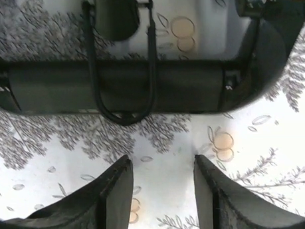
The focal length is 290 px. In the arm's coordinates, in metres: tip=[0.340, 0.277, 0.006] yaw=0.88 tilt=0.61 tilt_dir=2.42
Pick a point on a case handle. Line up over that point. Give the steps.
Case handle: at (123, 86)
Where the gripper would land: (163, 160)
Gap right in the image: about -0.016 m
Gap up in the image: about 0.041 m
Image right, in the arm's axes = (cos(yaw), sin(yaw)) = (cos(0.88), sin(0.88)) = (0.637, 0.771)
Image up, in the arm's axes = (-sin(yaw), cos(yaw)) = (-0.771, 0.637)
Move = gap right * image right + gap up * image up = -0.016 * (0.637, 0.771) + 0.041 * (-0.771, 0.637) = (-0.042, 0.014) m
Target = tip + move = (0.340, 0.277) + (-0.042, 0.014) = (0.298, 0.291) m
Length of the move = sqrt((-0.042)^2 + 0.014^2) = 0.044 m
Lined up before moving (within 0.02 m)? 0.044 >= 0.02, so no
